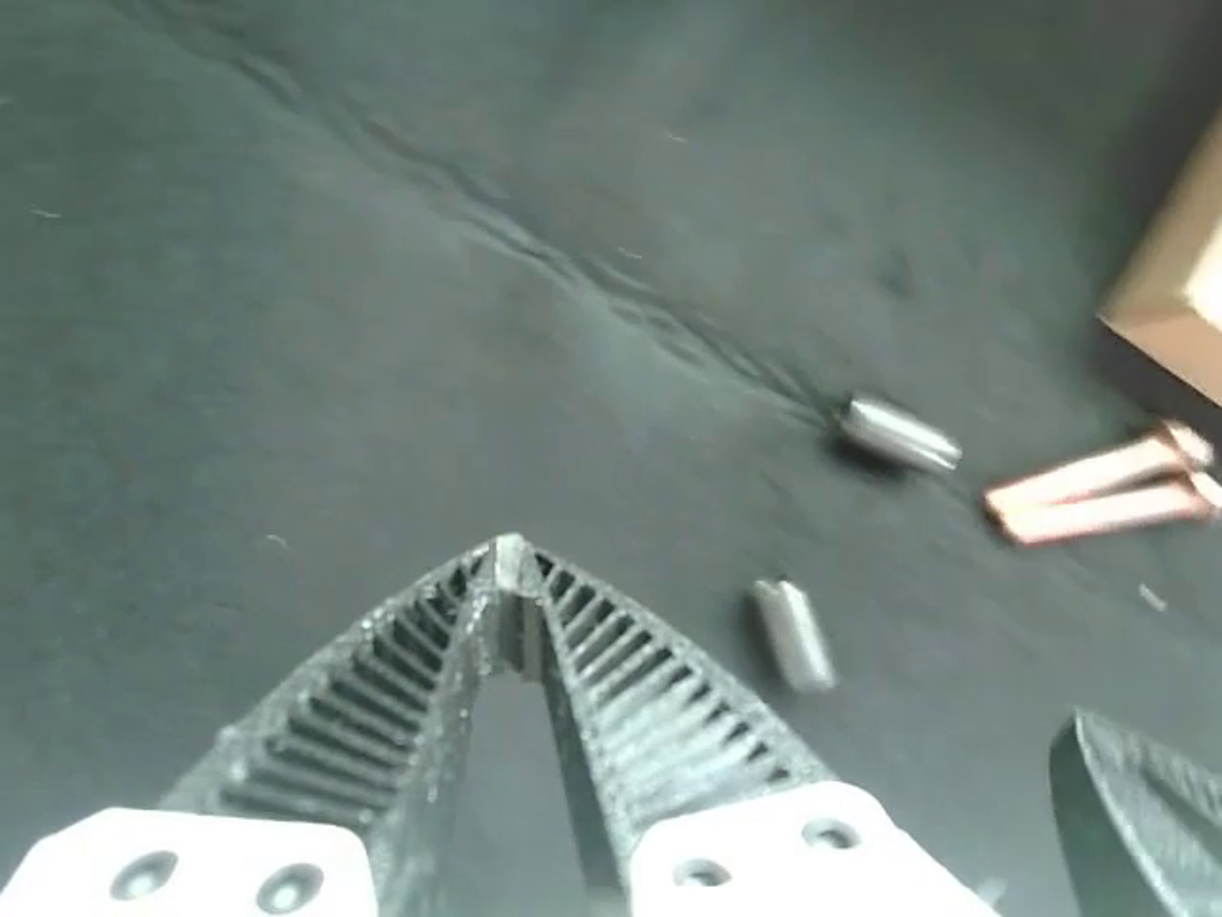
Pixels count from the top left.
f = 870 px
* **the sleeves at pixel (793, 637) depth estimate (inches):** 10.6
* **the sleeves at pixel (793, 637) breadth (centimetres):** 1.6
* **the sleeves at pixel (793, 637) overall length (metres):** 0.036
